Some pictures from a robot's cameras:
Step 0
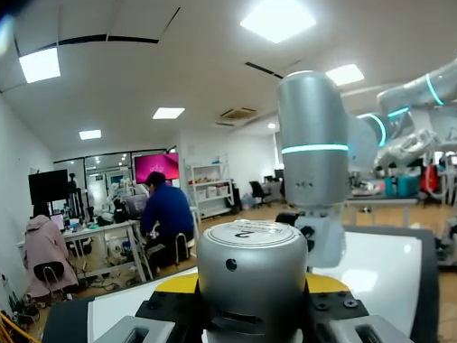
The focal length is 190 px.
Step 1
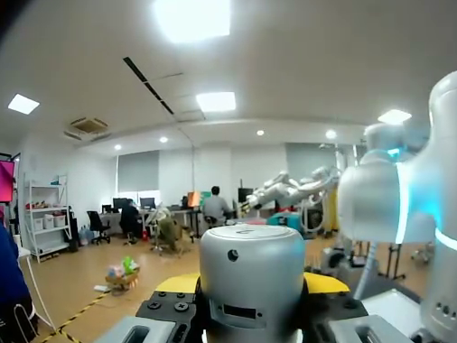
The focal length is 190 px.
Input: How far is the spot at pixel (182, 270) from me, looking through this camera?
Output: I'd say 2.55 metres.
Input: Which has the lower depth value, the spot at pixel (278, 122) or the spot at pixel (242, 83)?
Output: That's the spot at pixel (242, 83).
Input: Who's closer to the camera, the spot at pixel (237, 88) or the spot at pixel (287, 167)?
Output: The spot at pixel (237, 88) sits closer.
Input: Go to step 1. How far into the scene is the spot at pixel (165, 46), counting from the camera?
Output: About 1.63 metres.
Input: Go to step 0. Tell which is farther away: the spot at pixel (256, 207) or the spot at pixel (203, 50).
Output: That's the spot at pixel (256, 207).
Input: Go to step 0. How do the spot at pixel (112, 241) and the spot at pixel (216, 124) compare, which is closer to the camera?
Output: The spot at pixel (112, 241) is the nearer one.
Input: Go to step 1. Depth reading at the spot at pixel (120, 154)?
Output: Its depth is about 5.07 metres.
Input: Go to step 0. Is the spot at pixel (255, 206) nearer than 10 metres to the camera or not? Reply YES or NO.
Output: YES
